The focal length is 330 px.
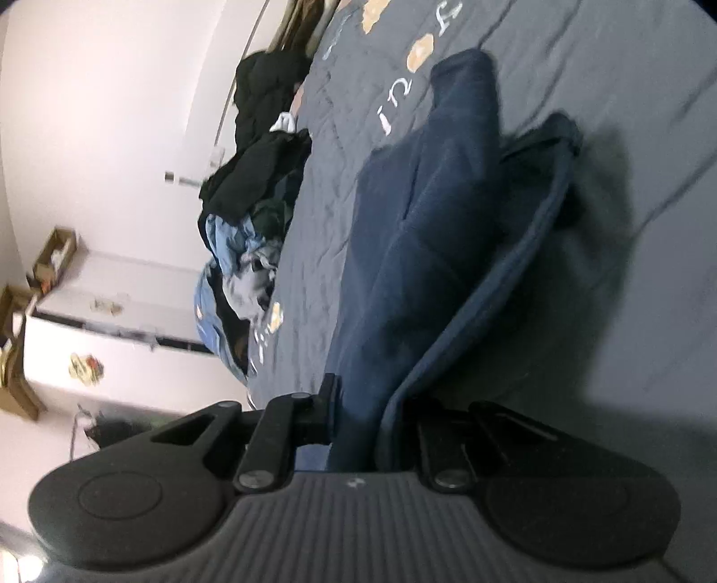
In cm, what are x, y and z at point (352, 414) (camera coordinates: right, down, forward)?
(-0.1, 3.7, 10.6)

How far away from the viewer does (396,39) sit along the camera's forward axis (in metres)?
0.310

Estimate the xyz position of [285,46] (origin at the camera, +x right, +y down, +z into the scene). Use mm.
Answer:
(-278, -1031, 1038)

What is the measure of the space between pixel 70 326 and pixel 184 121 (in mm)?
1483

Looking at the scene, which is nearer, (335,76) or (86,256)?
(335,76)

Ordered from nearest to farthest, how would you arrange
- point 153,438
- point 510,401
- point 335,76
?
1. point 153,438
2. point 510,401
3. point 335,76

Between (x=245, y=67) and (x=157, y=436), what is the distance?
1.466 m

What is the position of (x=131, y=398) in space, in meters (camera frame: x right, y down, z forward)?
(-1.323, 0.568, 1.598)

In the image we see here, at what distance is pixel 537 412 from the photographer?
124mm

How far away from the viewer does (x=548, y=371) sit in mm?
123

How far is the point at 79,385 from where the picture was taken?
143.6 centimetres

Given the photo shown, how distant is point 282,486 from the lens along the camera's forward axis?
0.056 metres

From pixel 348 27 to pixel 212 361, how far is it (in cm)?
188.2

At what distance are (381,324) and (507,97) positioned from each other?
0.528 ft

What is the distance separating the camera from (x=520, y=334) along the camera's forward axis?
14.0 centimetres

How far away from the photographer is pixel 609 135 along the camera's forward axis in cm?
10.0

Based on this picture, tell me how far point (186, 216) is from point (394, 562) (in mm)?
2374

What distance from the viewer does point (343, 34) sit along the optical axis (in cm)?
53.9

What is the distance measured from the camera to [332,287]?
0.349 meters

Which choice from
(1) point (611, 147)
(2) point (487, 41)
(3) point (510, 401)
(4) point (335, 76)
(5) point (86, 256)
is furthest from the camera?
(5) point (86, 256)

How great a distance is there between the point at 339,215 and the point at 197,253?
2264 mm

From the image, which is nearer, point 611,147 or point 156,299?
point 611,147

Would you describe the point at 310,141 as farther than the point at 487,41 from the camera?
Yes
